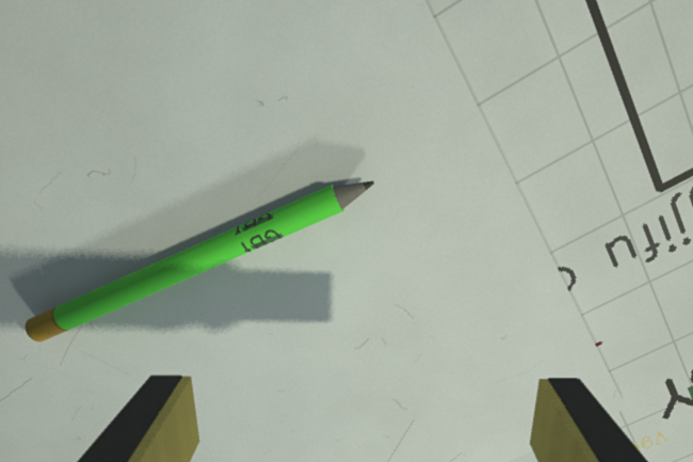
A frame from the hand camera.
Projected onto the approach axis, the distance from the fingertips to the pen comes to 0.048 m.
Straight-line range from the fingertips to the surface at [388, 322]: 0.058 m.
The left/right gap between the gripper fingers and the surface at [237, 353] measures 0.042 m left.
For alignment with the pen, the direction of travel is left.
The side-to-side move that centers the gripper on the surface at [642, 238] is 0.083 m right.
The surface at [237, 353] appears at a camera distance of 0.164 m.
